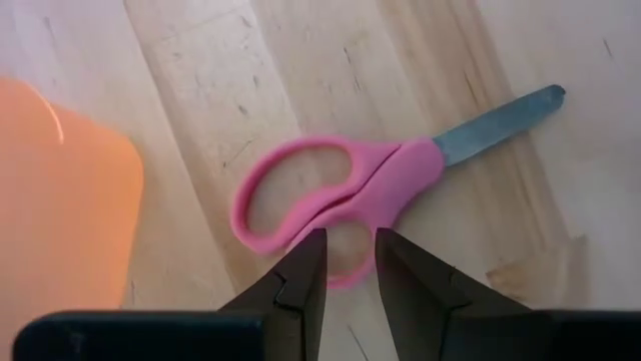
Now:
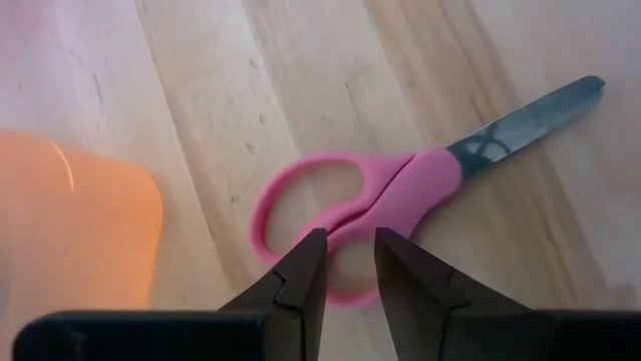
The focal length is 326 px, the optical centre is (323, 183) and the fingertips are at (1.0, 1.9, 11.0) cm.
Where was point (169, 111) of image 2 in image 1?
[147, 68]
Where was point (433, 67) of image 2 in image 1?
[430, 39]
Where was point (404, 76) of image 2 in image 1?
[402, 44]
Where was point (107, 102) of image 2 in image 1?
[65, 53]
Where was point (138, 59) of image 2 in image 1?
[106, 7]
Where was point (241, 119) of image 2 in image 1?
[233, 80]
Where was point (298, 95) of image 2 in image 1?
[296, 57]
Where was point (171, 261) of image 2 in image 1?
[153, 230]
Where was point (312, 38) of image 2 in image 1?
out of view
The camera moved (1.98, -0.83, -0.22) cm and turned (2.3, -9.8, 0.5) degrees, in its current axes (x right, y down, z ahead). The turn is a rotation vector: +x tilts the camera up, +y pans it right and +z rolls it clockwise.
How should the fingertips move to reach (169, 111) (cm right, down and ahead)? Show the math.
Match in image 1: (147, 68)
Lens distortion: small
Without the rotation = (147, 68) rotated by (-2.3, 9.8, -0.5) degrees = (214, 91)
Disparity in x = 214 - 169 = 45 px
Pixels from centre = 214 - 323 = -109 px
Depth = (focal length · move right - pixels from centre · move ahead) / disparity = (326 · 1.98 - (-109) · (-0.22)) / 45 = (645.48 - 23.98) / 45 = 621.5 / 45 = 13.8 cm
Right of the camera = (x - centre x) · depth / focal length = (169 - 323) · 13.8 / 326 = -6.5 cm
Down from the camera = (y - centre y) · depth / focal length = (111 - 183) · 13.8 / 326 = -3.0 cm
Offset = (right, down, depth) - fingertips = (-6.5, -3.0, 13.8) - (1.0, 1.9, 11.0) = (-7.5, -4.9, 2.8) cm
Is that point where the fingertips would close? no
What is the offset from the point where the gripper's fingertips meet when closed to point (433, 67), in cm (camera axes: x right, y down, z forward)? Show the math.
Match in image 1: (430, 39)
Lens distortion: small
Without the rotation = (430, 39) rotated by (-2.3, 9.8, -0.5) degrees = (492, 43)
Disparity in x = 492 - 433 = 59 px
Pixels from centre = 492 - 323 = 169 px
Depth = (focal length · move right - pixels from centre · move ahead) / disparity = (326 · 1.98 - 169 · (-0.22)) / 59 = (645.48 - (-37.18)) / 59 = 682.66 / 59 = 11.6 cm
Right of the camera = (x - centre x) · depth / focal length = (433 - 323) · 11.6 / 326 = 3.9 cm
Down from the camera = (y - centre y) · depth / focal length = (67 - 183) · 11.6 / 326 = -4.1 cm
Offset = (right, down, depth) - fingertips = (3.9, -4.1, 11.6) - (1.0, 1.9, 11.0) = (2.9, -6.0, 0.6) cm
Is that point where the fingertips would close? no
